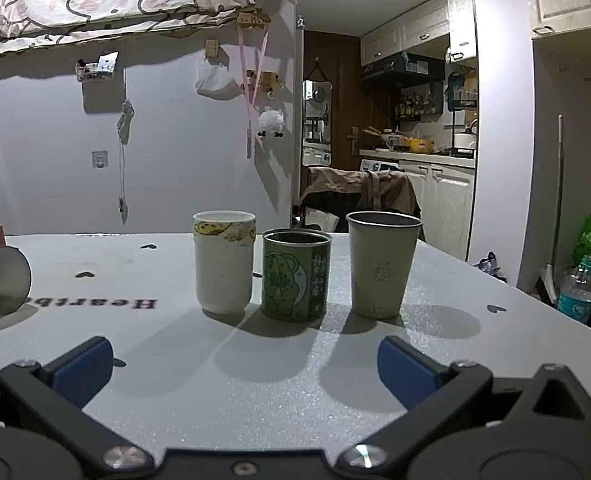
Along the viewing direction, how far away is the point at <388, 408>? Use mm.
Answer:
274 millimetres.
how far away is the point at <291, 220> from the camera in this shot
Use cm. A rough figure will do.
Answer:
146 centimetres.
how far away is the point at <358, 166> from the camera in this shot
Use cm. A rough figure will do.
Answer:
360 centimetres.
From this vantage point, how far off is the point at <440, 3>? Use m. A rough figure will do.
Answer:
2.17 metres.
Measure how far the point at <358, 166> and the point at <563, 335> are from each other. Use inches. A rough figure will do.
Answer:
131 inches.
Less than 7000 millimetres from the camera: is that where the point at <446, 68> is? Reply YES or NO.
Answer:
YES.
